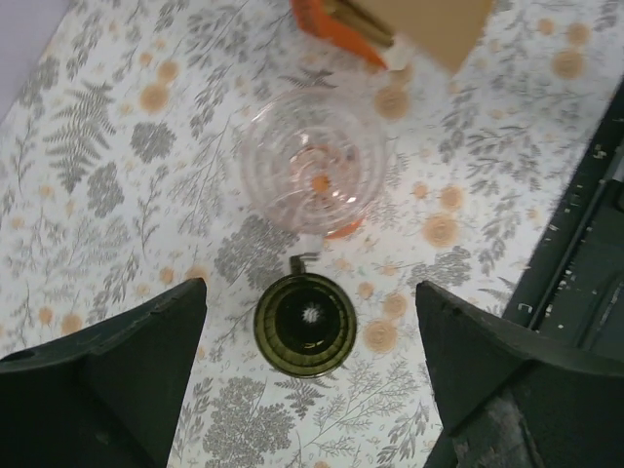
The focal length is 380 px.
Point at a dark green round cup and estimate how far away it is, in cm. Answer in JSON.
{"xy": [305, 325], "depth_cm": 46.0}
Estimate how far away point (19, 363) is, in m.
0.066
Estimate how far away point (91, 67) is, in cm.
51.9
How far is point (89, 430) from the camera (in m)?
0.072
